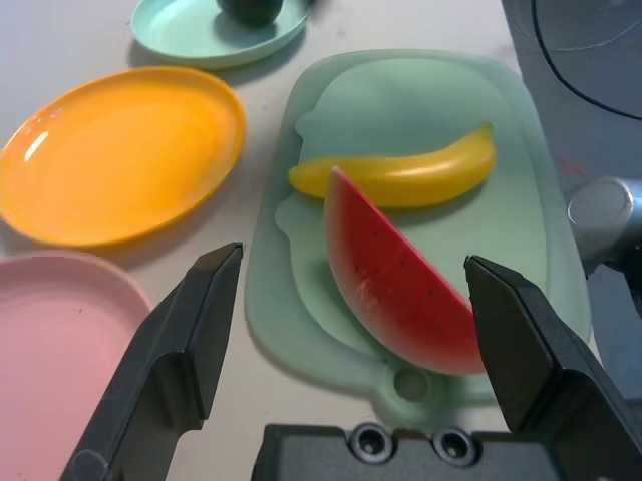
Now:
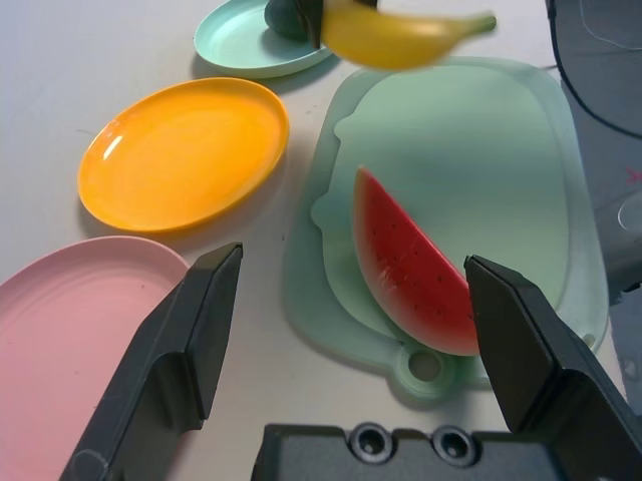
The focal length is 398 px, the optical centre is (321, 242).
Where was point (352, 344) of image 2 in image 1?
[330, 364]
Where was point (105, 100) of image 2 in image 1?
[26, 92]
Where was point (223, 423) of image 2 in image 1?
[187, 467]
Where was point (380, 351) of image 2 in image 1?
[362, 370]
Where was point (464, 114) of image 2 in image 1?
[430, 109]
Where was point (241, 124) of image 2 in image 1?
[189, 120]
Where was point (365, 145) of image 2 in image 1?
[328, 142]
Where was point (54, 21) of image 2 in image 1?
out of view
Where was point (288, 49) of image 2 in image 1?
[242, 36]
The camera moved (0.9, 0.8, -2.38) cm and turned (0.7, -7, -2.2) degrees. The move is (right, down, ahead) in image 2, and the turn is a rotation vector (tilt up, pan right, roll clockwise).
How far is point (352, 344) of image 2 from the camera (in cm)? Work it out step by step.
In image 1: (330, 364)
Lens distortion: small
Without the rotation = (330, 364) rotated by (-0.7, 7, 2.2) degrees = (374, 372)
Parallax in y = 372 - 344 = 28 px
Pixels from centre = 372 - 242 = 130 px
Depth = (focal length * move down - pixels from centre * move ahead) / parallax = (398 * 0.8 - 130 * (-2.38)) / 28 = (318.4 - (-309.4)) / 28 = 627.8 / 28 = 22.4 cm
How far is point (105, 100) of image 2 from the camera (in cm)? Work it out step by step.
In image 1: (26, 92)
Lens distortion: small
Without the rotation = (26, 92) rotated by (-0.7, 7, 2.2) degrees = (102, 99)
Parallax in x = 102 - 105 = -3 px, too small to triangulate
Estimated depth: about 43.3 cm
